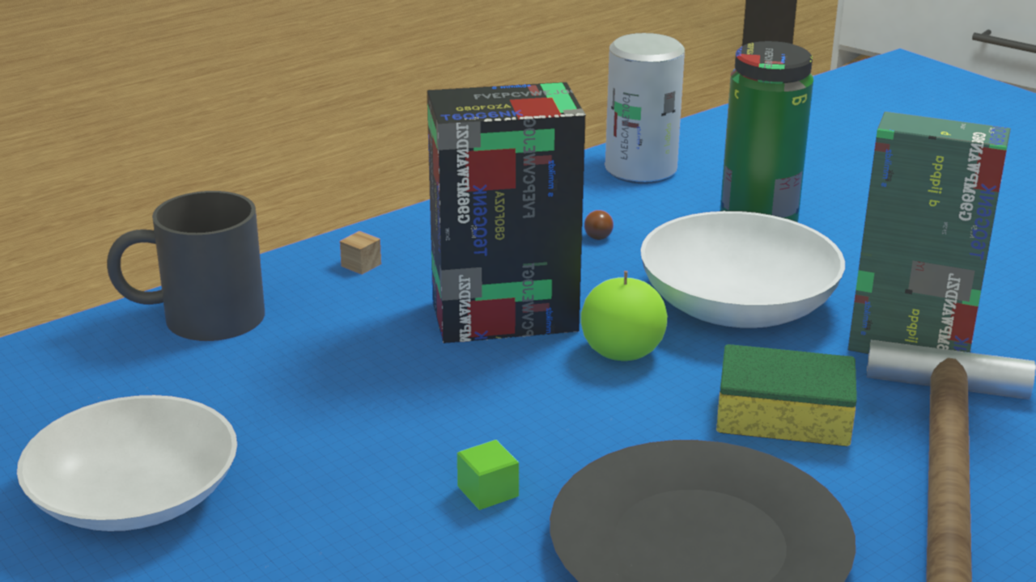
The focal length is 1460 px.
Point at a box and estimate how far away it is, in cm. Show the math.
Location: (506, 210)
Opposite edges: (505, 86), (512, 337)
Span in the image = sqrt((512 - 505)**2 + (337 - 86)**2) = 251 px
Actual span ~ 18.4 cm
Distance from the camera = focal length * actual span / span in the image = 1460 * 18.4 / 251 = 107.0 cm
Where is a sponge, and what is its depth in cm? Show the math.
Location: (787, 395)
Opposite edges: (719, 388), (856, 402)
Span in the image = sqrt((856 - 719)**2 + (402 - 388)**2) = 138 px
Actual span ~ 8.7 cm
Distance from the camera = focal length * actual span / span in the image = 1460 * 8.7 / 138 = 92.0 cm
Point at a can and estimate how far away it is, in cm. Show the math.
Location: (643, 107)
Opposite edges: (638, 183), (648, 33)
Span in the image = sqrt((648 - 638)**2 + (183 - 33)**2) = 150 px
Actual span ~ 13.3 cm
Distance from the camera = focal length * actual span / span in the image = 1460 * 13.3 / 150 = 129.5 cm
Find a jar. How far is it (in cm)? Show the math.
Location: (767, 129)
Opposite edges: (757, 212), (776, 41)
Span in the image = sqrt((776 - 757)**2 + (212 - 41)**2) = 172 px
Actual span ~ 14.0 cm
Distance from the camera = focal length * actual span / span in the image = 1460 * 14.0 / 172 = 118.8 cm
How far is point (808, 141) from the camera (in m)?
1.406
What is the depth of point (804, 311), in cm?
105.9
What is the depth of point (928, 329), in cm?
103.3
